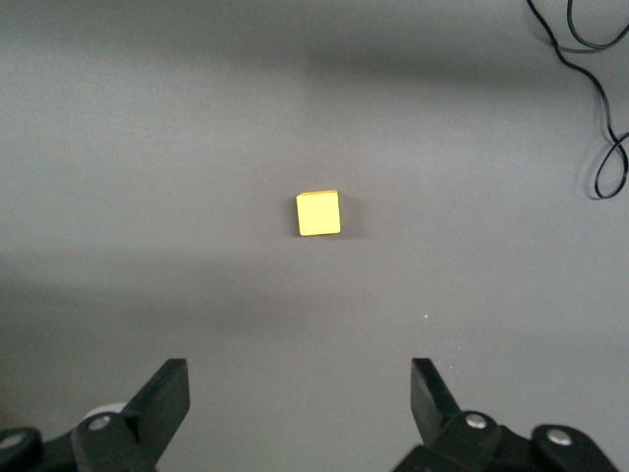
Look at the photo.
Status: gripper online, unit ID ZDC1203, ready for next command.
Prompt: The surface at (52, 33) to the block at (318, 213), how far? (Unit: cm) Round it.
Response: Around 42 cm.

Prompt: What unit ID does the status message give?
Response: The unit ID is ZDC1203.

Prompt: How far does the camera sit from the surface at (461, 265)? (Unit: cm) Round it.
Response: Close to 52 cm.

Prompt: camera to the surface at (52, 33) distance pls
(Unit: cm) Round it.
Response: Looks like 49 cm.

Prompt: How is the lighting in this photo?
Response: The lighting is soft and somewhat uneven, with darker shaded bands across the grey surface.

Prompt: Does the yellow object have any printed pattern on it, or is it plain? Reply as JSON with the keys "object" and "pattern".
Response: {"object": "yellow block", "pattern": "plain"}

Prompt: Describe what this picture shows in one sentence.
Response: A small yellow block sits on a plain grey surface, with two black gripper fingers at the bottom and a thin black cable at the upper right.

